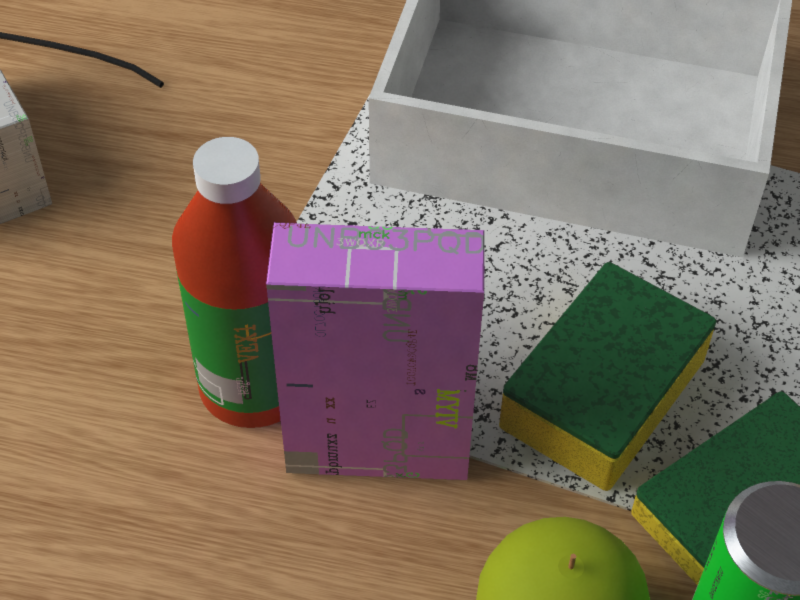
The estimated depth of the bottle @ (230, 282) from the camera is 66.8 cm.
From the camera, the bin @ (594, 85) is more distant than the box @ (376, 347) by 27.4 cm.
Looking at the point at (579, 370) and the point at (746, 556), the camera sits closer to the point at (746, 556).
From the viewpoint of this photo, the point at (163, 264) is 84.0 cm away.
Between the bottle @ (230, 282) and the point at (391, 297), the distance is 8.8 cm.
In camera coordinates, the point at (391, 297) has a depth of 62.5 cm.
